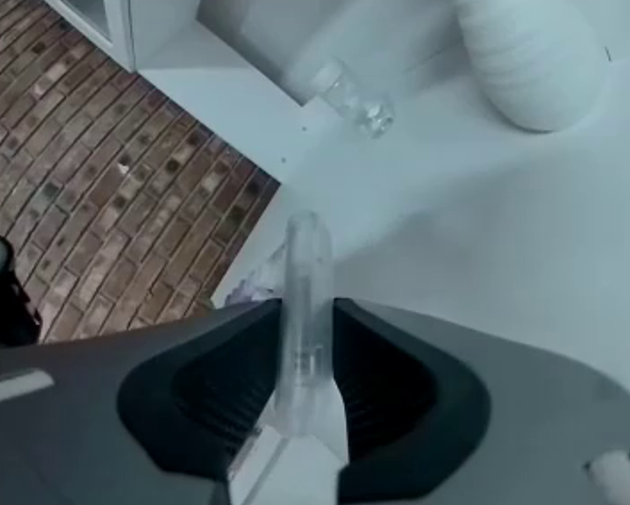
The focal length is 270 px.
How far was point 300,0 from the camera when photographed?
1.440 feet

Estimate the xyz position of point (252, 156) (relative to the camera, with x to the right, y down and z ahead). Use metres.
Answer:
(-0.168, -0.249, 0.667)

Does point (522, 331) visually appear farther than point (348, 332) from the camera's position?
Yes

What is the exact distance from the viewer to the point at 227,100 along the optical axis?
0.614 m

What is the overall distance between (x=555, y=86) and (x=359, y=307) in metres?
0.203

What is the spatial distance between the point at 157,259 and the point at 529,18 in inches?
33.28

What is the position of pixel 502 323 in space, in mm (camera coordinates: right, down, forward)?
(117, 51, 157)

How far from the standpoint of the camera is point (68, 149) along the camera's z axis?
0.536 meters

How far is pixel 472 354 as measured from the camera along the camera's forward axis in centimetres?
7.1

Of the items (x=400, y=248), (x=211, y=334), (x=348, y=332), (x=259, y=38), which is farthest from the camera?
(x=259, y=38)

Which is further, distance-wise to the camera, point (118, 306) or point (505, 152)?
point (118, 306)

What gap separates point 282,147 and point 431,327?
0.709 m

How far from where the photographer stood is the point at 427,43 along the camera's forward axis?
1.232 ft

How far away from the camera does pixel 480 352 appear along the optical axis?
71mm

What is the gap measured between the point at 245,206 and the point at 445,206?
0.675 metres

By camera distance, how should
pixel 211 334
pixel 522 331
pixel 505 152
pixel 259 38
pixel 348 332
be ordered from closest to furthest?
pixel 211 334
pixel 348 332
pixel 522 331
pixel 505 152
pixel 259 38

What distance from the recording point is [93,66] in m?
0.520

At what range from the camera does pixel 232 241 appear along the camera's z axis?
0.801 m

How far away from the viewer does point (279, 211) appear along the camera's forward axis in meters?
0.624

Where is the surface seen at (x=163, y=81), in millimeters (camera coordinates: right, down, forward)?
(-391, -405, 524)

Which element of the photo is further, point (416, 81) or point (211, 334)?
point (416, 81)

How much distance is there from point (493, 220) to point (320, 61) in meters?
0.658

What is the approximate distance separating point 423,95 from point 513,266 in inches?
12.71
